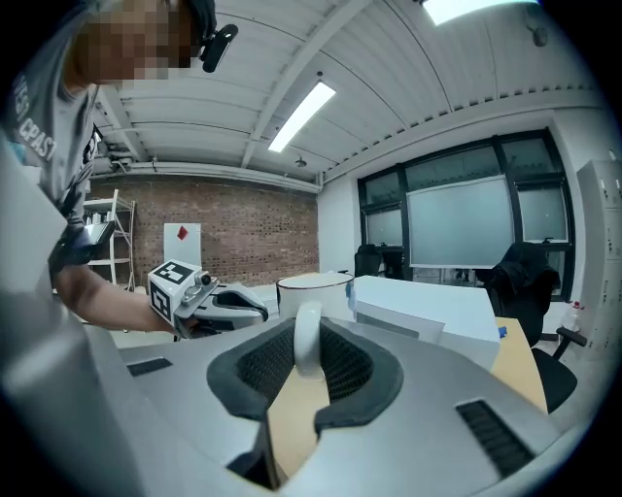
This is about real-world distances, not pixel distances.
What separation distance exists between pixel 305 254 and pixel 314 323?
11.509 ft

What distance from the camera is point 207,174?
2186 millimetres

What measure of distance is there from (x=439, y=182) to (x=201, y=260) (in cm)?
435.0

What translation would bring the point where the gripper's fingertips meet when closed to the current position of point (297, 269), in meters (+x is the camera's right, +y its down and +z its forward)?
(-0.243, 0.503, 3.375)

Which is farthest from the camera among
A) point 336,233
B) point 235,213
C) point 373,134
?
point 336,233

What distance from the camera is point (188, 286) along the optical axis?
0.190 m

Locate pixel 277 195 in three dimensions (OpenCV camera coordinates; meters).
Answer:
(-0.698, -1.151, 3.192)

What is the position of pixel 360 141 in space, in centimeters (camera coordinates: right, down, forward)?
(89.7, -182.3, 215.0)

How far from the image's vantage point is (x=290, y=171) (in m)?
3.223

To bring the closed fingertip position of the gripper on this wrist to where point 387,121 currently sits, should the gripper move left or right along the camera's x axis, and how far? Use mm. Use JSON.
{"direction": "right", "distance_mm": 1166}

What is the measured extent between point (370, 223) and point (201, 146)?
139.51 inches

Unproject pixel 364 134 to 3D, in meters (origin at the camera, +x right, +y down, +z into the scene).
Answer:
(0.922, -1.823, 1.963)

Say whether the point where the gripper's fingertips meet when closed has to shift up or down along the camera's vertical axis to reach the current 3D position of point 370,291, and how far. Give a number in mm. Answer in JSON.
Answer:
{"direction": "down", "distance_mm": 80}

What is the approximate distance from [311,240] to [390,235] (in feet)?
6.087

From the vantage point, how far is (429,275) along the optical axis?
2046mm

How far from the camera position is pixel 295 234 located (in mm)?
3458

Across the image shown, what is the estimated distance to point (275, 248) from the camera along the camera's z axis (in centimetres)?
316.8

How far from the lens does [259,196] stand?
2959 millimetres

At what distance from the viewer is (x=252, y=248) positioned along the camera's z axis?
9.469 ft

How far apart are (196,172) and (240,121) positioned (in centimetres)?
119.2

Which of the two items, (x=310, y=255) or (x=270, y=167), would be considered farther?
(x=310, y=255)

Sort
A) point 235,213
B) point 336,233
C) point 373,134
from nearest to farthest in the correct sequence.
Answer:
point 373,134
point 235,213
point 336,233

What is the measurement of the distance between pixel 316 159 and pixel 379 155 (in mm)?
1251

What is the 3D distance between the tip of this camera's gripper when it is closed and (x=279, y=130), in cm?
203.6

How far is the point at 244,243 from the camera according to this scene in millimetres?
2799

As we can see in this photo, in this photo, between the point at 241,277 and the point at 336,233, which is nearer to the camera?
the point at 241,277
